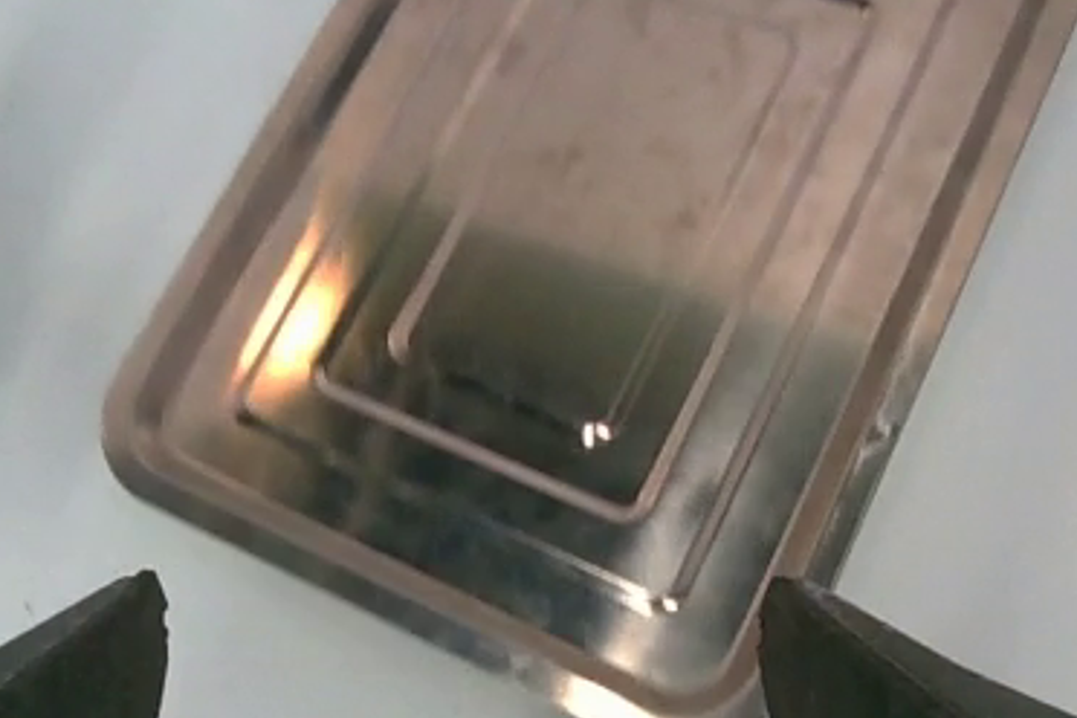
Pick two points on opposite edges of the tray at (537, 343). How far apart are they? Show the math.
True size ≈ 26.0 cm
Edge pixels: (313, 47), (925, 357)
Size in the image = √((925 − 313)² + (357 − 47)²) = 686 px
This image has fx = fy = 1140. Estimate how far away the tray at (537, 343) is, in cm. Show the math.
Depth = focal length × true size / size in the image = 1140 × 26.0 / 686 = 43.2 cm
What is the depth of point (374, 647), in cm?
37.7
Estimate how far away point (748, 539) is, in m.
0.364
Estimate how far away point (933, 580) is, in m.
0.352
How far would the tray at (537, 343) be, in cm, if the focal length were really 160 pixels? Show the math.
Depth = focal length × true size / size in the image = 160 × 26.0 / 686 = 6.1 cm
